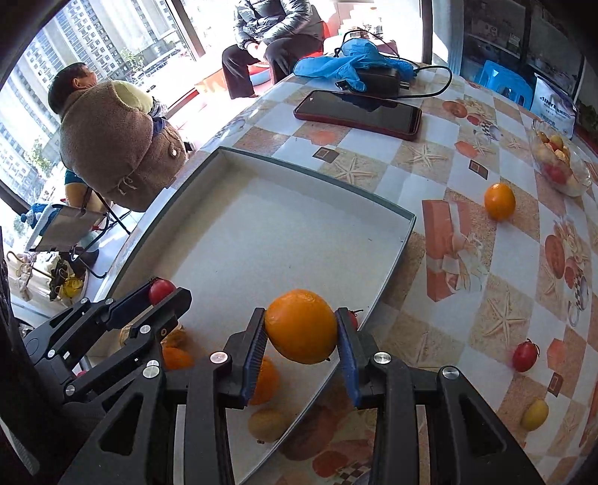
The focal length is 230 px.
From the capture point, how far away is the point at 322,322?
0.340 feet

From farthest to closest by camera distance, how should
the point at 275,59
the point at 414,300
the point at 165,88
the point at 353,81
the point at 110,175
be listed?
the point at 165,88, the point at 275,59, the point at 110,175, the point at 353,81, the point at 414,300

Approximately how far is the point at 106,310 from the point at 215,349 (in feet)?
0.298

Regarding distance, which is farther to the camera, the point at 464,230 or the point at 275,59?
the point at 275,59

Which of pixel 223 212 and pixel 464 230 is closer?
pixel 464 230

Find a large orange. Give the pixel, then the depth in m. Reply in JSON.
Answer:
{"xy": [301, 327], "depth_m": 0.101}

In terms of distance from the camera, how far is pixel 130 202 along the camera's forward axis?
2.226 ft

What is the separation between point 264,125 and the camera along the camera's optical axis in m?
0.271

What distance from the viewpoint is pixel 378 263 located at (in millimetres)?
168

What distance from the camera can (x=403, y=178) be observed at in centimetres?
19.8

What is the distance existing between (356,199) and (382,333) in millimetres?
101

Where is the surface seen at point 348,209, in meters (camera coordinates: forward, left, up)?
(0.185, -0.039, 0.037)

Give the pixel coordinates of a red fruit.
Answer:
(524, 356)

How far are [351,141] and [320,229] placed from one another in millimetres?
119

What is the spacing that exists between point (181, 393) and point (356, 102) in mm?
334

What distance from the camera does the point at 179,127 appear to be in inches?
55.25

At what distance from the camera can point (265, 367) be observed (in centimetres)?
13.4

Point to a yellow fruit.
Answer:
(534, 414)

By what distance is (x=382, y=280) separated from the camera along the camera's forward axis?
0.162 meters

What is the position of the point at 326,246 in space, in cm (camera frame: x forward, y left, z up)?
(18.3, -2.0, 0.7)
